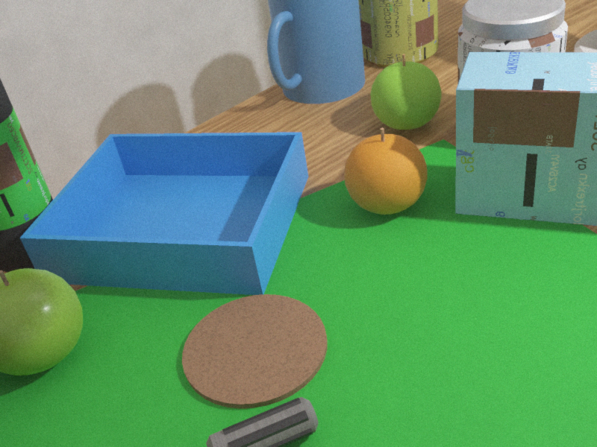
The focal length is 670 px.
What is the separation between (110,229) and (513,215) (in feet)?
1.014

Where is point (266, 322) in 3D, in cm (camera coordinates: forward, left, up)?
(42.3, 2.0, -6.3)

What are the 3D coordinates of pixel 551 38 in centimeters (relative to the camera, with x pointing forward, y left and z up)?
(49.4, -18.7, 13.7)

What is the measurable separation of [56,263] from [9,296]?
8.9cm

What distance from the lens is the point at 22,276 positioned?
40.3cm

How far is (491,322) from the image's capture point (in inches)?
15.86

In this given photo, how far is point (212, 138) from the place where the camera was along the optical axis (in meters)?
0.554

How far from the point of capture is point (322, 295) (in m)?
0.442

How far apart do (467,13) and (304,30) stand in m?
0.168

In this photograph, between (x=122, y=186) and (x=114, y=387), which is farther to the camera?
(x=122, y=186)

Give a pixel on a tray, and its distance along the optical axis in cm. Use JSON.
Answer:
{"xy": [174, 206], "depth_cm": 54.7}

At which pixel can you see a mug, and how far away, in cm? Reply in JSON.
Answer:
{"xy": [316, 49], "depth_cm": 63.2}

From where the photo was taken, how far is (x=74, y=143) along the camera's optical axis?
2.937ft

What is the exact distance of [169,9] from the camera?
92.3cm

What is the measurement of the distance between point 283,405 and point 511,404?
12.1 centimetres

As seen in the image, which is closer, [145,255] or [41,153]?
[145,255]

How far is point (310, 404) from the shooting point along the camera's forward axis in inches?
13.79

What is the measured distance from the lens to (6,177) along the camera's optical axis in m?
0.468

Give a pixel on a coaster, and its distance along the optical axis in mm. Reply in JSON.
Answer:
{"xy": [254, 351], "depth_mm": 405}

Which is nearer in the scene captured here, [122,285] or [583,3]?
[122,285]
